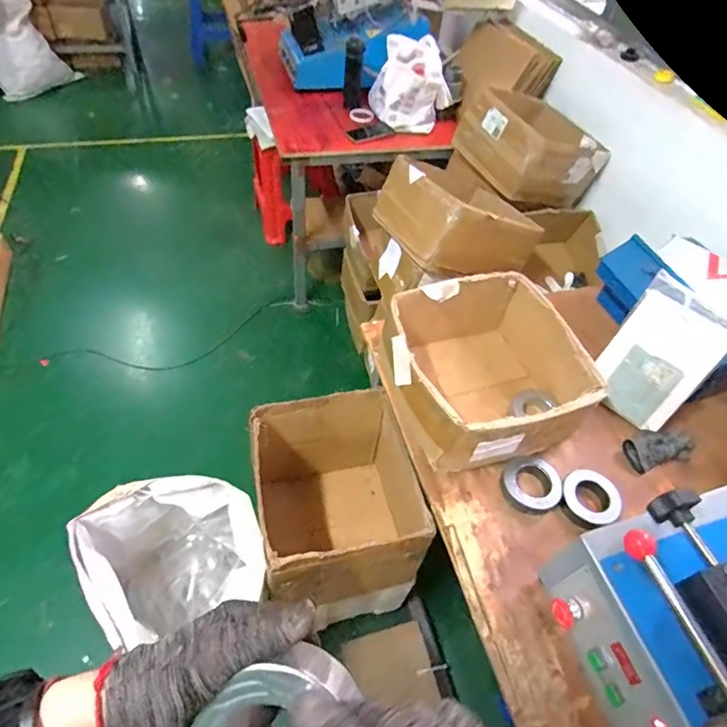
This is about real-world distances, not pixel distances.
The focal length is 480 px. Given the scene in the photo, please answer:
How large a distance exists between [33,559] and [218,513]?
0.729m

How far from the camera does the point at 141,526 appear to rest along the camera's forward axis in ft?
3.284

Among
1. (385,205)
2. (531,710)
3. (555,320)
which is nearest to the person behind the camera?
(531,710)

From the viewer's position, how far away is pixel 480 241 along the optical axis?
3.816 feet

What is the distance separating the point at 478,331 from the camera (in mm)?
1104

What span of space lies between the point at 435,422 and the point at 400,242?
540mm

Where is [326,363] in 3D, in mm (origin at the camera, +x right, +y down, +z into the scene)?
(-147, -1, 1937)

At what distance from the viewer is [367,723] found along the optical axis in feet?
0.668

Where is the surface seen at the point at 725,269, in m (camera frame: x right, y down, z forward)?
(0.771, -0.200, 1.031)

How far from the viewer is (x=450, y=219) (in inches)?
42.63

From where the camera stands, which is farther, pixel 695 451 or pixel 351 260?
pixel 351 260

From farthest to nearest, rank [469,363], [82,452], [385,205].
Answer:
[82,452] → [385,205] → [469,363]

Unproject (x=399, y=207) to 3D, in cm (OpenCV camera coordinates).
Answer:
(8.9, -38.7, 119.8)

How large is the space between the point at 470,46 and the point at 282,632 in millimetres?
1889

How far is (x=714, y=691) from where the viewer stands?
0.538 m

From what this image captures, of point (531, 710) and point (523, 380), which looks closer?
point (531, 710)

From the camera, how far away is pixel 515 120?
4.212 ft

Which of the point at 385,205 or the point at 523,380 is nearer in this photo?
the point at 523,380

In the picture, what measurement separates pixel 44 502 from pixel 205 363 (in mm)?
646

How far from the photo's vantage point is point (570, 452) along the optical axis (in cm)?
96.8

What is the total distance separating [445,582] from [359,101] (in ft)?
5.237

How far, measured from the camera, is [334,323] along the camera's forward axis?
2035 millimetres

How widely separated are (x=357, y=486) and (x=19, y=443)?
113.7 centimetres
